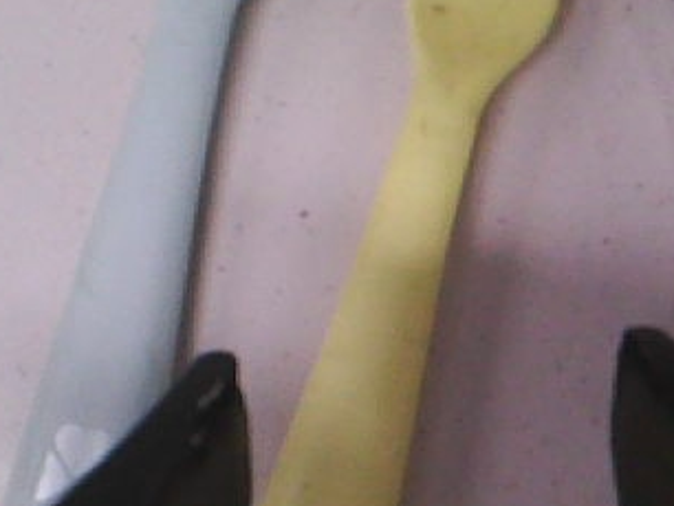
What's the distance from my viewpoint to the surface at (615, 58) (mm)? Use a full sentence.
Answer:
The scene depth at the surface at (615, 58) is 179 millimetres.
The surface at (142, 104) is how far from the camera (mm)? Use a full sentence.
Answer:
The surface at (142, 104) sits 176 millimetres from the camera.
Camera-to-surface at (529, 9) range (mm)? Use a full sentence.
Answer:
The surface at (529, 9) appears at a camera distance of 171 millimetres.
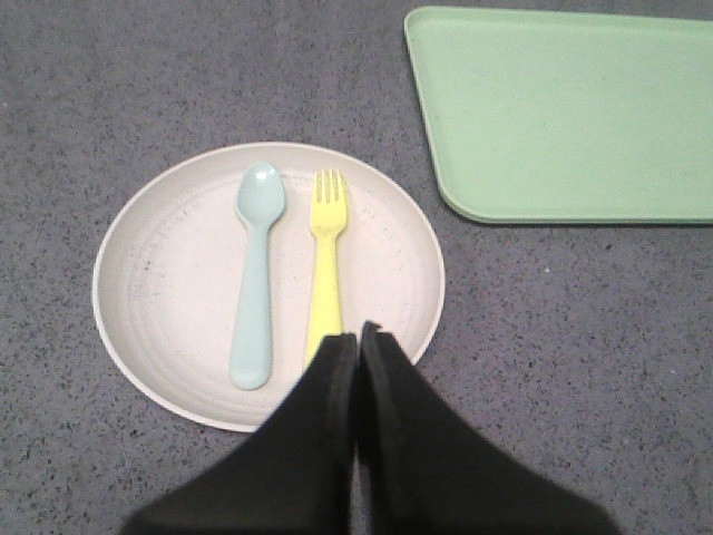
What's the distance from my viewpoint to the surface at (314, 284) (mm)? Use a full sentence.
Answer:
The scene depth at the surface at (314, 284) is 331 millimetres.
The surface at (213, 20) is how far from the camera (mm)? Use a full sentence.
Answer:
The surface at (213, 20) sits 494 millimetres from the camera.
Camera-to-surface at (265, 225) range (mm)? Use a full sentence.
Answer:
The surface at (265, 225) appears at a camera distance of 354 millimetres.
